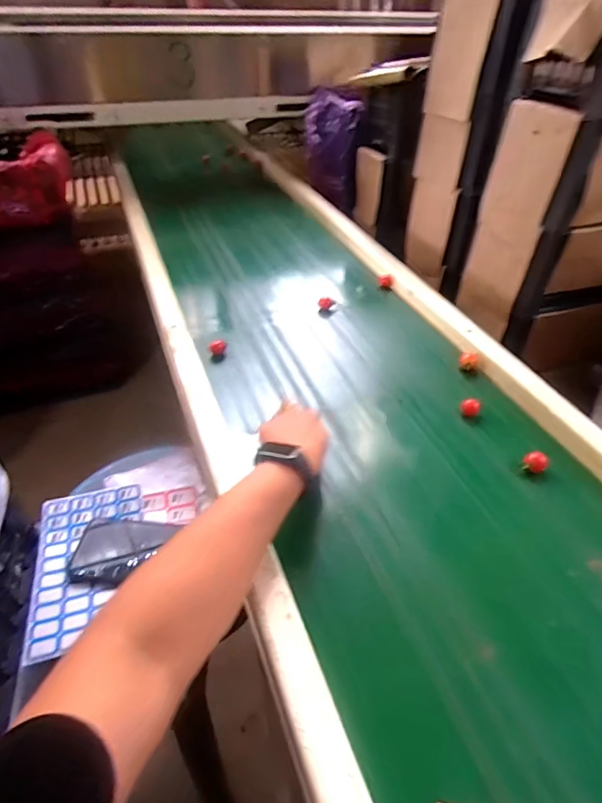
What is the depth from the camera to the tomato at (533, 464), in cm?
55.8
